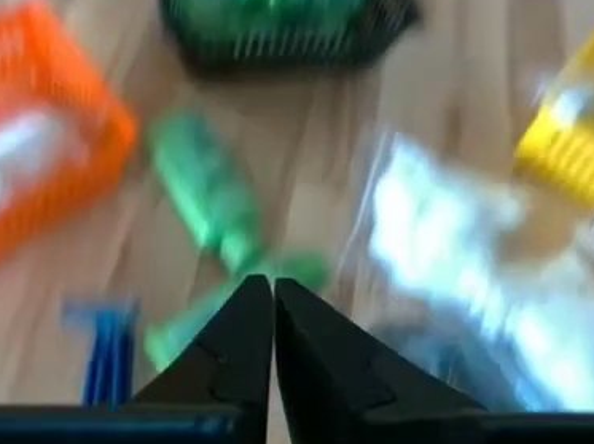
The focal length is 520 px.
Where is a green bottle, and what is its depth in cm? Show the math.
Pixel: (204, 182)
Opposite edges: (167, 119), (251, 265)
Apparent size = sqrt((251 - 167)^2 + (265 - 119)^2) = 168 px
True size: about 9.7 cm
Distance from the camera = focal length * true size / apparent size = 520 * 9.7 / 168 = 30.0 cm
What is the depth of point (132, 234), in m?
0.290
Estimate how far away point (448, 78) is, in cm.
35.5
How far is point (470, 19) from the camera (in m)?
0.381
